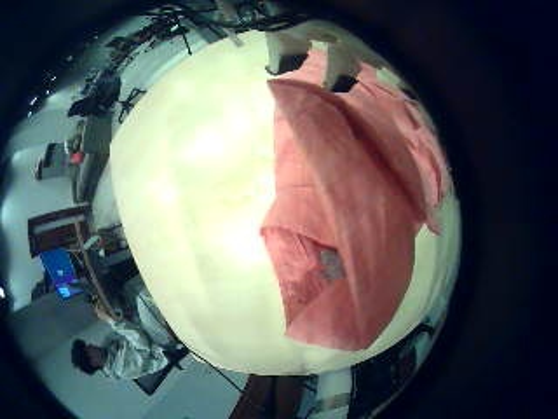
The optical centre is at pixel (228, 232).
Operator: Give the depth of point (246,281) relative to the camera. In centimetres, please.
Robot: I'd say 17.1 cm.
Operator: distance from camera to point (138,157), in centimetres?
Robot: Looks like 21.1 cm.
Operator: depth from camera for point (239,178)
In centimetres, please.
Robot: 14.4 cm from the camera.
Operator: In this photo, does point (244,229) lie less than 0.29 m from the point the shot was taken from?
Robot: yes
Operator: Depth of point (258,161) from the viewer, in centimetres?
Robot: 13.0 cm, roughly.
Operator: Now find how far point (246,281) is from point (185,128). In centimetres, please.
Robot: Roughly 24.0 cm.
